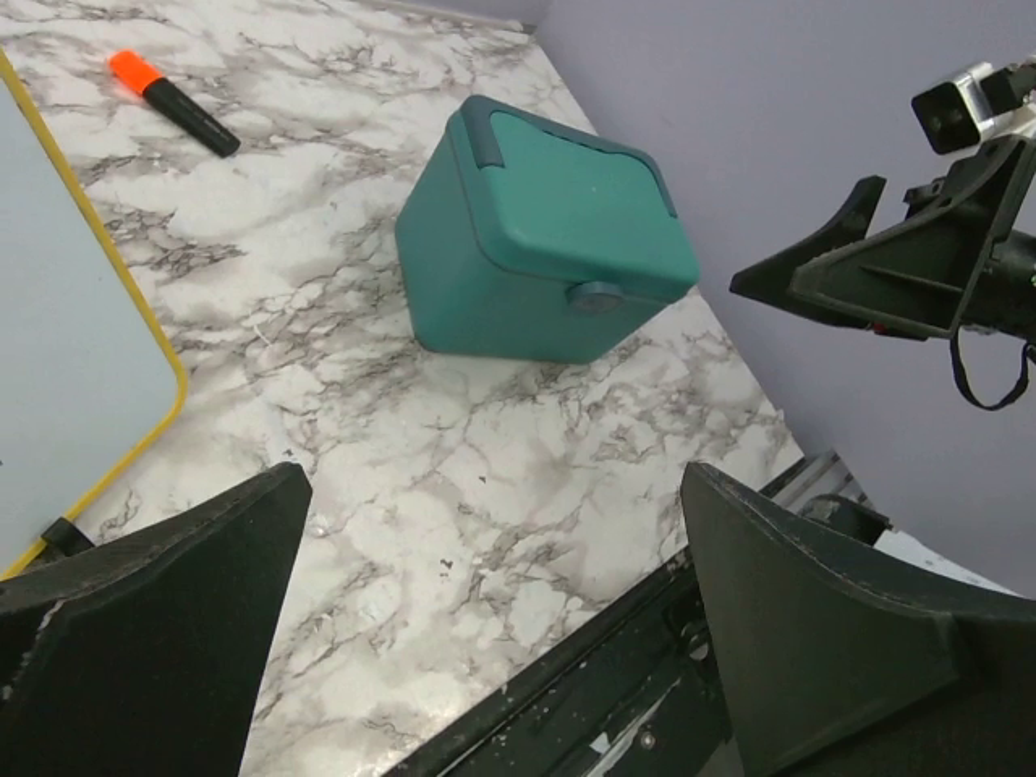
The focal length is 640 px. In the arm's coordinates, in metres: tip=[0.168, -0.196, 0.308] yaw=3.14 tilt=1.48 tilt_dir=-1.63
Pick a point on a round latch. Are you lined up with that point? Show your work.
Round latch: pixel (594, 298)
Spot straight below the gripper: (241, 675)
Error right in the picture ≈ 0.176 m
Error up in the picture ≈ 0.269 m
Picture right, in the arm's axes = (cos(yaw), sin(yaw)) = (cos(3.14), sin(3.14)) = (-1.000, 0.002)
Picture up, in the arm's axes = (-sin(yaw), cos(yaw)) = (-0.002, -1.000)
Move = error right × picture right + error up × picture up = 0.176 × (-1.000, 0.002) + 0.269 × (-0.002, -1.000) = (-0.177, -0.269) m
New position = tip + move = (0.168, -0.196) + (-0.177, -0.269) = (-0.009, -0.465) m
Length of the move = √((-0.177)² + (-0.269)²) = 0.322 m
Lined up (within 0.02 m)? 0.322 ≥ 0.02, so no
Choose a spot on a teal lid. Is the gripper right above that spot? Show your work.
Teal lid: pixel (570, 206)
Spot straight below the gripper: (241, 675)
Error right in the picture ≈ 0.134 m
Error up in the picture ≈ 0.320 m
Picture right, in the arm's axes = (cos(yaw), sin(yaw)) = (cos(3.14), sin(3.14)) = (-1.000, 0.002)
Picture up, in the arm's axes = (-sin(yaw), cos(yaw)) = (-0.002, -1.000)
Move = error right × picture right + error up × picture up = 0.134 × (-1.000, 0.002) + 0.320 × (-0.002, -1.000) = (-0.135, -0.320) m
New position = tip + move = (0.168, -0.196) + (-0.135, -0.320) = (0.033, -0.516) m
Length of the move = √((-0.135)² + (-0.320)²) = 0.347 m
Lined up (within 0.02 m)? 0.347 ≥ 0.02, so no
